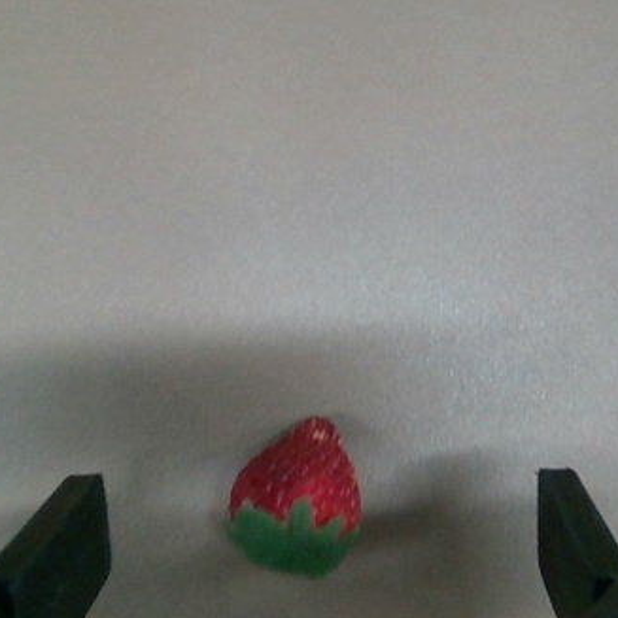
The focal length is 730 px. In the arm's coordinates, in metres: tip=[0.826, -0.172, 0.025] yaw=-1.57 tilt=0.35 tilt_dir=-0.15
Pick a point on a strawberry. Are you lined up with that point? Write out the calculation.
Strawberry: pixel (295, 497)
Going straight down, the gripper lands at: (325, 491)
Gap right in the image ≈ -0.007 m
Gap up in the image ≈ -0.001 m
Image right, in the arm's axes = (cos(yaw), sin(yaw)) = (cos(-1.57), sin(-1.57)) = (0.001, -1.000)
Image up, in the arm's axes = (-sin(yaw), cos(yaw)) = (1.000, 0.001)
Move = gap right * image right + gap up * image up = -0.007 * (0.001, -1.000) + (-0.001) * (1.000, 0.001) = (-0.001, 0.007) m
Goal = tip + move = (0.826, -0.172) + (-0.001, 0.007) = (0.825, -0.165) m
Distance to move = sqrt((-0.001)^2 + 0.007^2) = 0.007 m
Lined up (within 0.02 m)? 0.007 < 0.02, so yes
